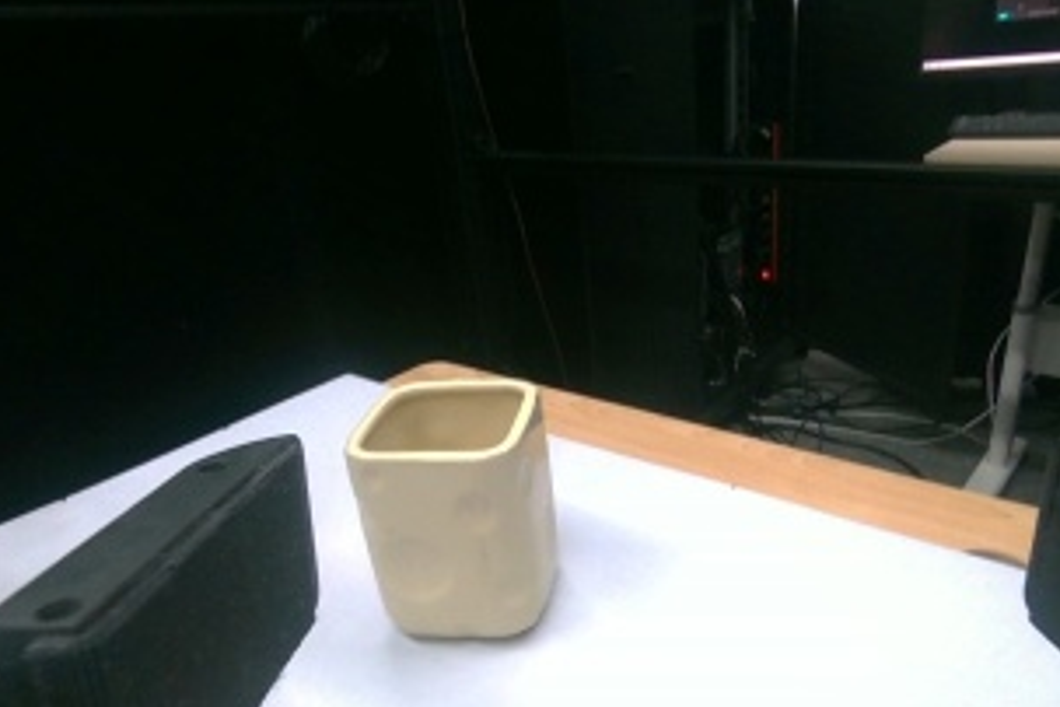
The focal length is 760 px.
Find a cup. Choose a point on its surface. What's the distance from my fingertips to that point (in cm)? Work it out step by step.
Where the fingertips would meet: pixel (644, 457), depth ~ 11.2 cm
Cup: pixel (456, 509), depth ~ 33.4 cm
Ahead = object depth - fingertip depth = 33.4 - 11.2 = 22.2 cm
Right of the fingertips ~ -6.5 cm
Down from the fingertips ~ 3.6 cm
Total distance = sqrt(ahead**2 + right**2 + down**2) = sqrt(22.2**2 + (-6.5)**2 + 3.6**2) = 23.4 cm
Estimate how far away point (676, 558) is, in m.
0.427
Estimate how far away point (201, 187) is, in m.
1.197
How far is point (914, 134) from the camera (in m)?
1.684
